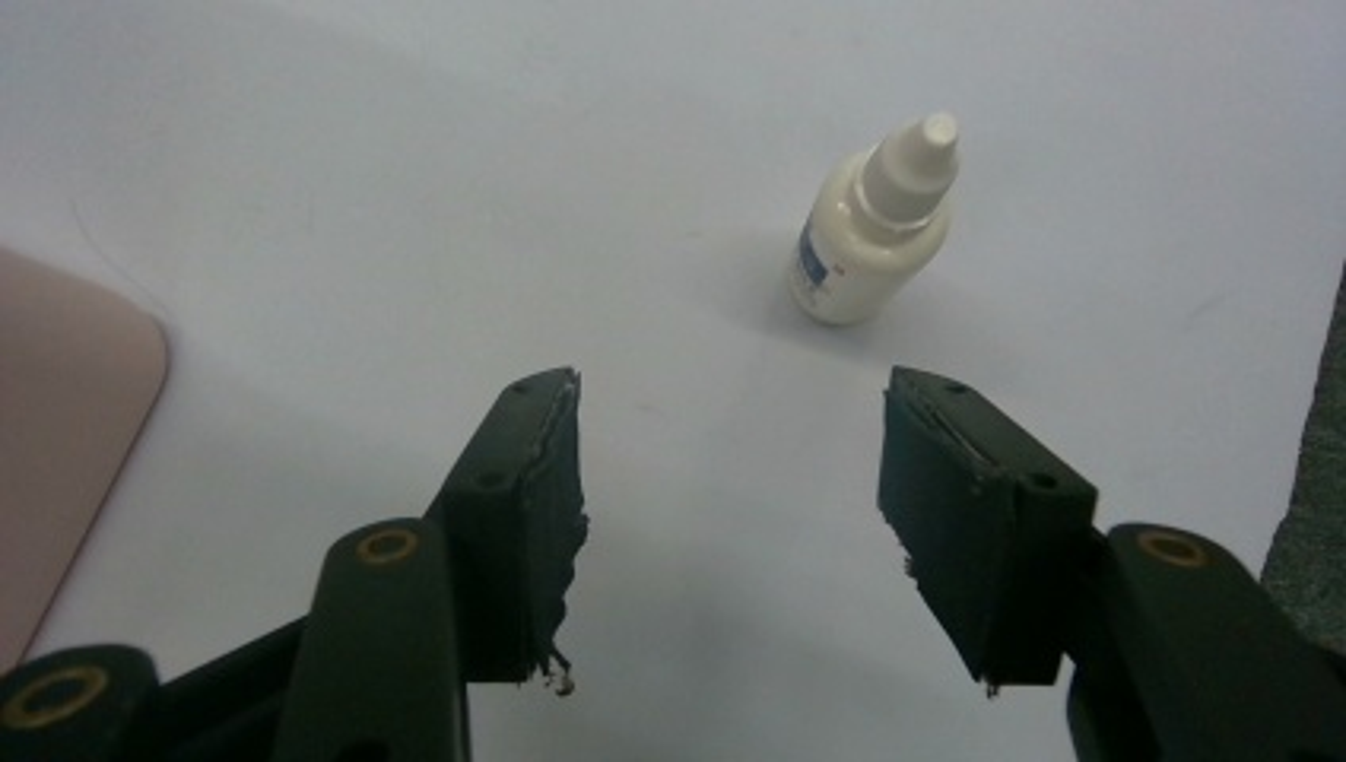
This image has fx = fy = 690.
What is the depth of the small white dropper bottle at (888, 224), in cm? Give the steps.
Real size ≈ 2.9 cm
Opposite edges: (833, 169), (925, 261)
Size in pixels = √((925 - 833)² + (261 - 169)²) = 130 px
Depth = focal length · real size / size in pixels = 690 · 2.9 / 130 = 15.4 cm
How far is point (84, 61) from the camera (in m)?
0.225
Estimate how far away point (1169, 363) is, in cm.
20.2
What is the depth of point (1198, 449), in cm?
19.8
